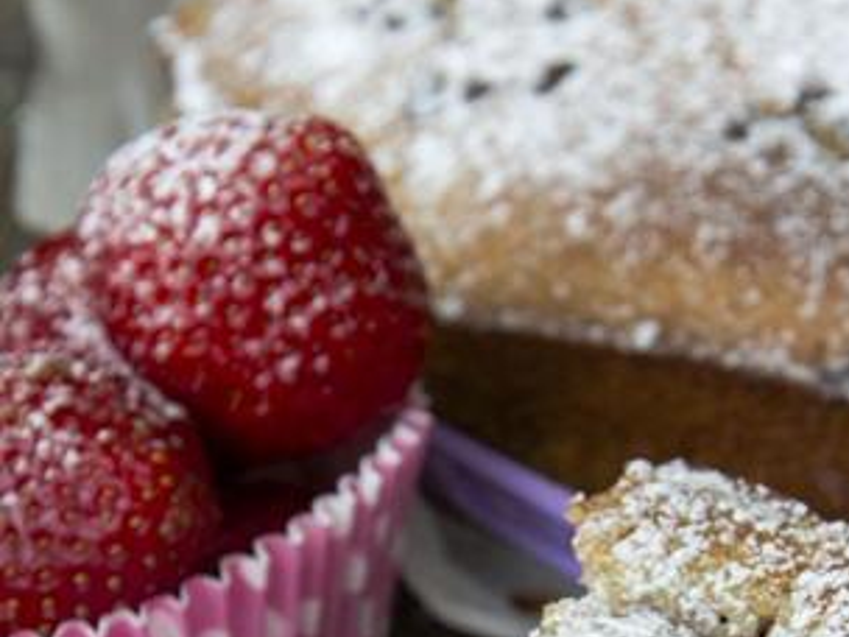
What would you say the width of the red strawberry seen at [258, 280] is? 3.2 centimetres
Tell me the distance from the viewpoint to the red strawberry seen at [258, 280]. 34.6 centimetres
